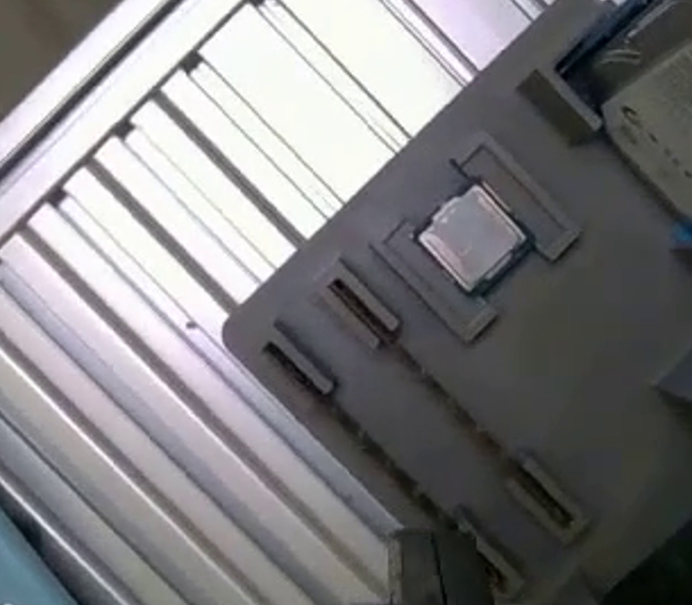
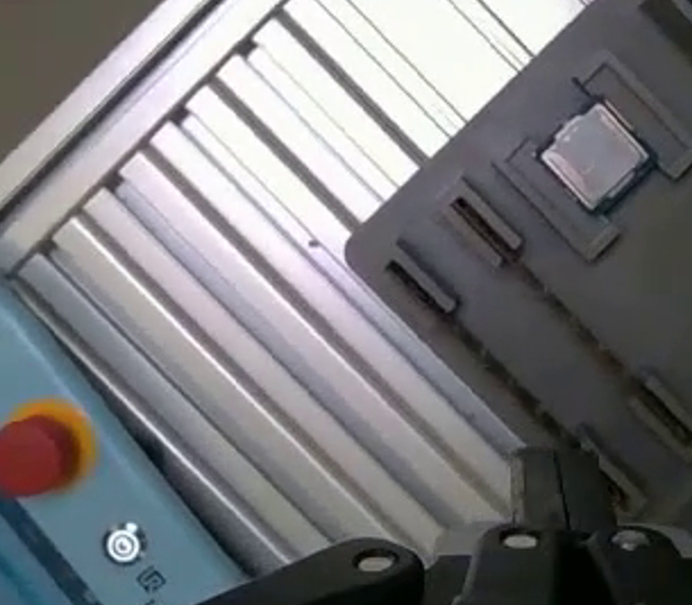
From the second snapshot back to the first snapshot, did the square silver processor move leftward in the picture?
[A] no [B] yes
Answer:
B
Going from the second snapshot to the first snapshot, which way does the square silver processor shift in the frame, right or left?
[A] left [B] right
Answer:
A
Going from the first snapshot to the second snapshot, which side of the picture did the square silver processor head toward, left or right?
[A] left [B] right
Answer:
B
